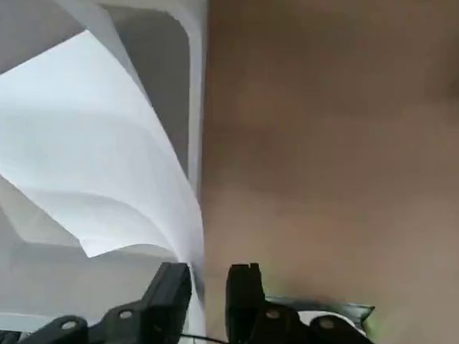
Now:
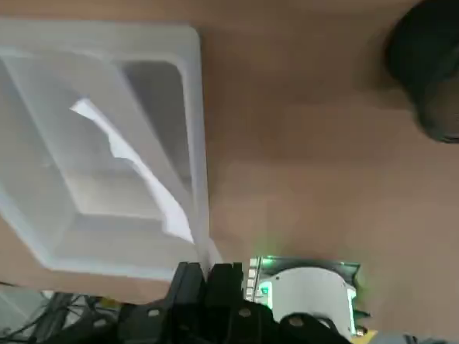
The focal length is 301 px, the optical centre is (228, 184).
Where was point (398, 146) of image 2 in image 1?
[456, 175]
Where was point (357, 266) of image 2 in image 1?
[371, 307]
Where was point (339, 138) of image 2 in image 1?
[383, 161]
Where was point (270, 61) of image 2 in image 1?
[307, 48]
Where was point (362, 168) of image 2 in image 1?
[403, 200]
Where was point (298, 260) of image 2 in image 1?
[302, 301]
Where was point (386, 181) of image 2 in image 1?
[429, 217]
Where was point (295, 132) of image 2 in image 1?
[325, 150]
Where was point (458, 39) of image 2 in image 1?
out of view
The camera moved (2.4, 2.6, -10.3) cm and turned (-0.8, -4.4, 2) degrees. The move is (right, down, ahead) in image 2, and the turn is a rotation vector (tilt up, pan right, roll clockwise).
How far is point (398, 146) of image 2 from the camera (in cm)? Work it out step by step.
Match in image 1: (456, 175)
Lens distortion: small
Without the rotation = (456, 175) rotated by (0.8, 4.4, -2) degrees = (494, 161)
Parallax in x = 494 - 398 = 96 px
Pixels from centre = 494 - 228 = 266 px
Depth = (focal length · move right - pixels from centre · move ahead) / parallax = (301 · 2.4 - 266 · (-10.3)) / 96 = (722.4 - (-2739.8)) / 96 = 3462.2 / 96 = 36.1 cm
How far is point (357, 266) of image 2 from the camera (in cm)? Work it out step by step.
Match in image 1: (371, 307)
Lens distortion: small
Without the rotation = (371, 307) rotated by (0.8, 4.4, -2) degrees = (404, 301)
Parallax in x = 404 - 357 = 47 px
Pixels from centre = 404 - 228 = 176 px
Depth = (focal length · move right - pixels from centre · move ahead) / parallax = (301 · 2.4 - 176 · (-10.3)) / 47 = (722.4 - (-1812.8)) / 47 = 2535.2 / 47 = 53.9 cm
